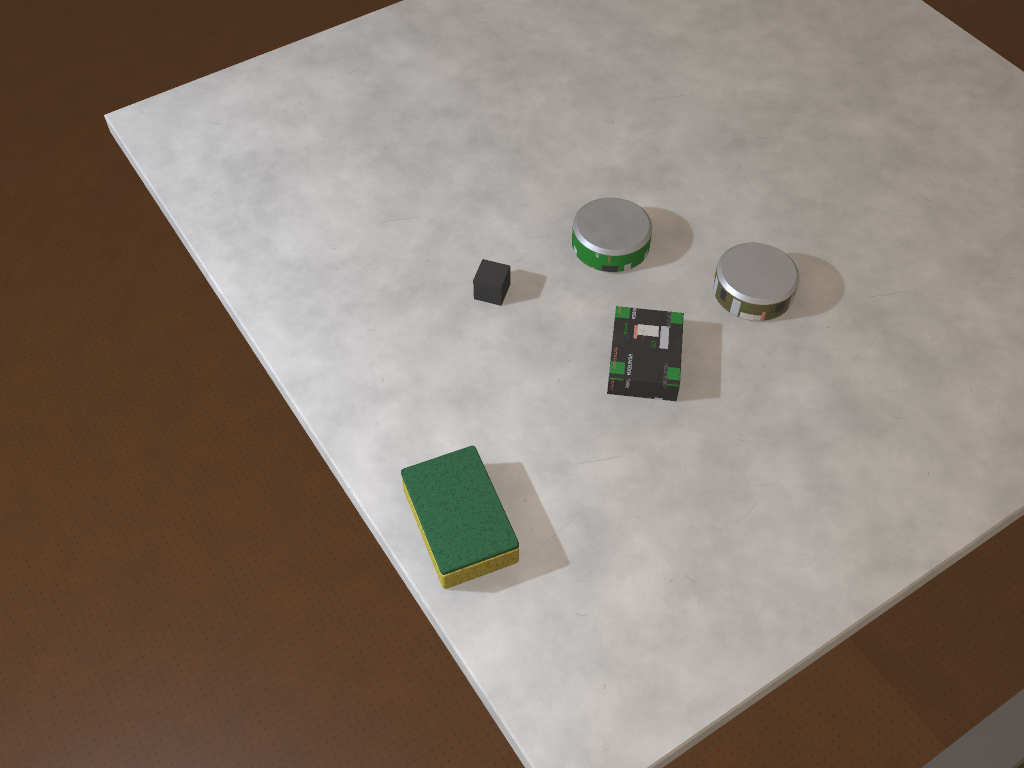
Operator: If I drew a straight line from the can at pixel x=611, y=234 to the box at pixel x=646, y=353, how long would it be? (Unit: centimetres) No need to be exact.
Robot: 16
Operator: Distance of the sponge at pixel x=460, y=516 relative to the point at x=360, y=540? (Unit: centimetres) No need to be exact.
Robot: 97
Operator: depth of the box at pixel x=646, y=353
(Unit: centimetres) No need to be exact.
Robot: 108
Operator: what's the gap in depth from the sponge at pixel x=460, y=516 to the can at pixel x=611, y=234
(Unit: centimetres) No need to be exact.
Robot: 20
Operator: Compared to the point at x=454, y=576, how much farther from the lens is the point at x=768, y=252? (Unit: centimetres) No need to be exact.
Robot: 20
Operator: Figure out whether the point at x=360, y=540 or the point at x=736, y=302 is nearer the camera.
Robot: point at x=736, y=302
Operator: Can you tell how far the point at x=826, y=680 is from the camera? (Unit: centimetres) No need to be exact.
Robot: 176
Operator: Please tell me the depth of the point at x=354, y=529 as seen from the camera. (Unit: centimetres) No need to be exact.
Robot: 191
